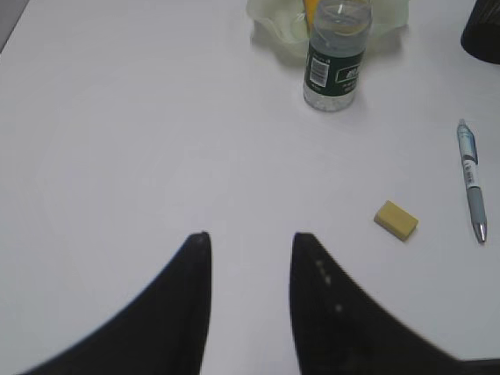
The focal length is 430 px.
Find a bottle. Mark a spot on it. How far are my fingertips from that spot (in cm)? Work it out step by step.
Where the fingertips would meet: at (250, 276), depth ~ 12.0 cm
Bottle: at (342, 15), depth ~ 41.0 cm
Ahead = object depth - fingertip depth = 41.0 - 12.0 = 29.0 cm
Right of the fingertips ~ 9.4 cm
Down from the fingertips ~ -16.2 cm
Straight-line distance = sqrt(ahead**2 + right**2 + down**2) = sqrt(29.0**2 + 9.4**2 + (-16.2)**2) = 34.5 cm
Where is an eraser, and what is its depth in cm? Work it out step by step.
Position in the image: (391, 217)
Opposite edges: (389, 230), (402, 210)
Span in pixels = sqrt((402 - 389)**2 + (230 - 210)**2) = 24 px
True span ~ 2.3 cm
Distance from the camera = focal length * true span / span in pixels = 430 * 2.3 / 24 = 41.2 cm
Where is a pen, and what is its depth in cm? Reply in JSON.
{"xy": [467, 144], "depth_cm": 44.3}
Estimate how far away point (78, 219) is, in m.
0.408
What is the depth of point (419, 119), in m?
0.478
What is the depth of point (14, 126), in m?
0.491
